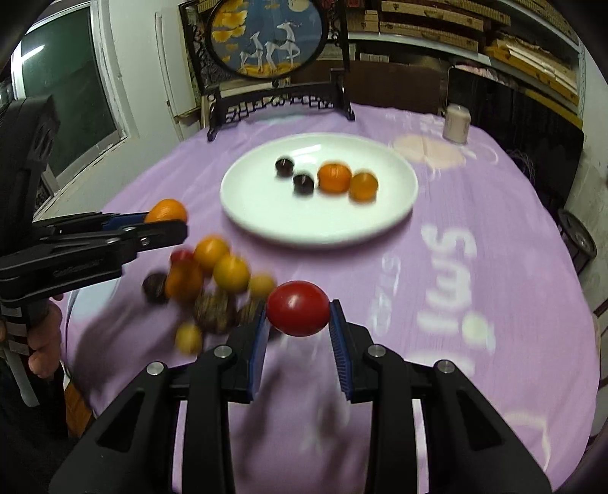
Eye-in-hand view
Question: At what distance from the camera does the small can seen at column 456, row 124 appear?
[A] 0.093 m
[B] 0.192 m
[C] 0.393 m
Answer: C

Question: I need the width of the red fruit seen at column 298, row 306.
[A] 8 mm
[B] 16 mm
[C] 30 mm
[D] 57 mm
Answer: C

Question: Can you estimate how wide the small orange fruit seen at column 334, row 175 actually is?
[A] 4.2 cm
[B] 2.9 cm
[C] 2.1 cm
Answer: A

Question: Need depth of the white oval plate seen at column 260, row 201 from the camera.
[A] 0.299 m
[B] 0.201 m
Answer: A

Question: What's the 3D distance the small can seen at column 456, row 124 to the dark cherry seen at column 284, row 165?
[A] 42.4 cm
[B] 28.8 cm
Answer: A

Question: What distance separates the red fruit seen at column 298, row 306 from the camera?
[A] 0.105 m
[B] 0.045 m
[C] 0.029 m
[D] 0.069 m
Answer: A

